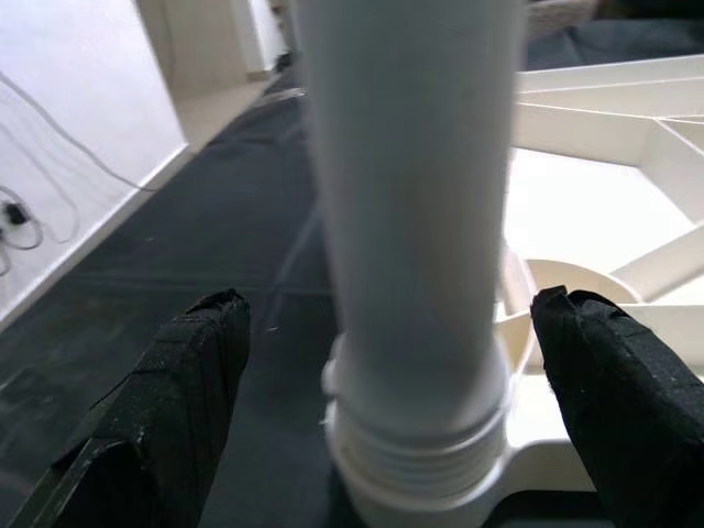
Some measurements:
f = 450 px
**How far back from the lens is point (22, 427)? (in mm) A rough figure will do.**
around 185 mm

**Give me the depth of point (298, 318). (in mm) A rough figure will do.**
around 218 mm

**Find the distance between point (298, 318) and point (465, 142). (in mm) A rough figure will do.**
around 162 mm

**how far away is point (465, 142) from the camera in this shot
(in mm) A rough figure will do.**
around 71 mm

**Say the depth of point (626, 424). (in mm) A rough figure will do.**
around 69 mm

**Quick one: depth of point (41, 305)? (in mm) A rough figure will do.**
around 252 mm

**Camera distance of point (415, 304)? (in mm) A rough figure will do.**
around 88 mm

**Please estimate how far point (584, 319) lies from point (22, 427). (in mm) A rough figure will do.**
around 217 mm

